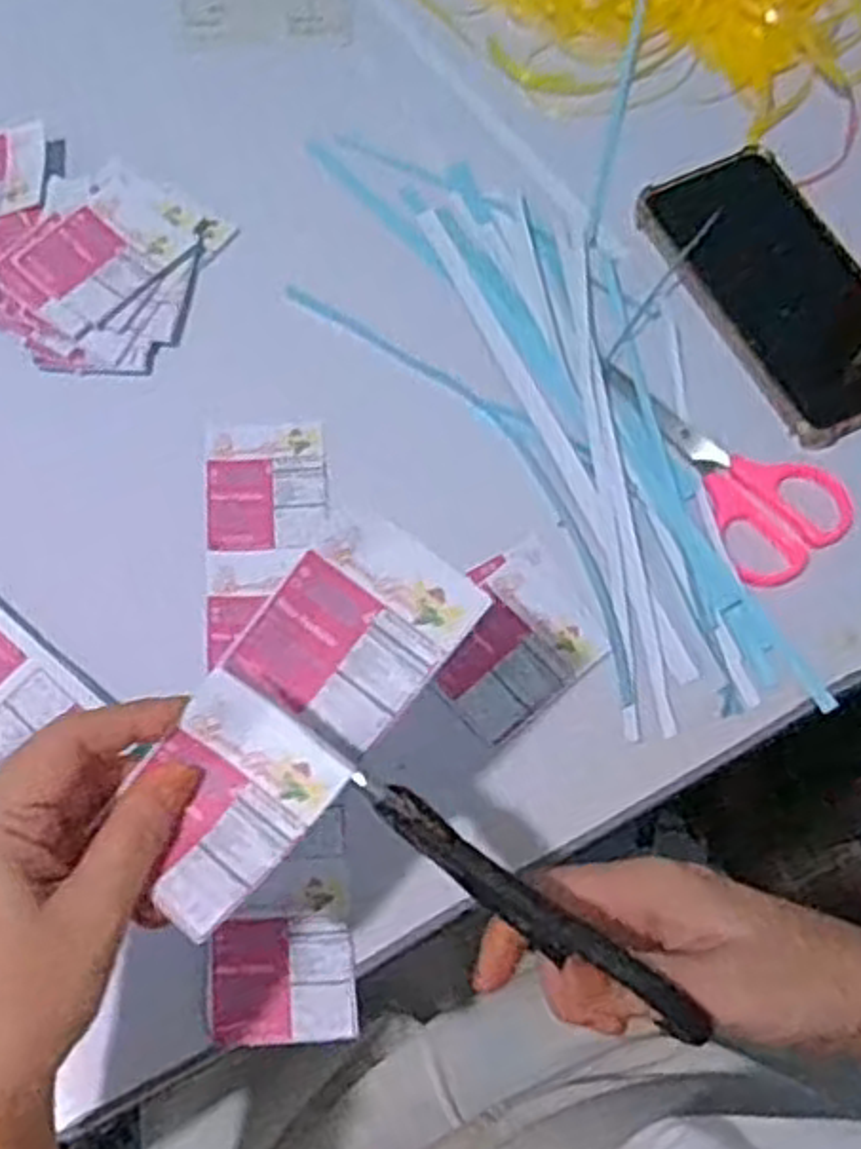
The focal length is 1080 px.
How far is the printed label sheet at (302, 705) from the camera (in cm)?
36.1
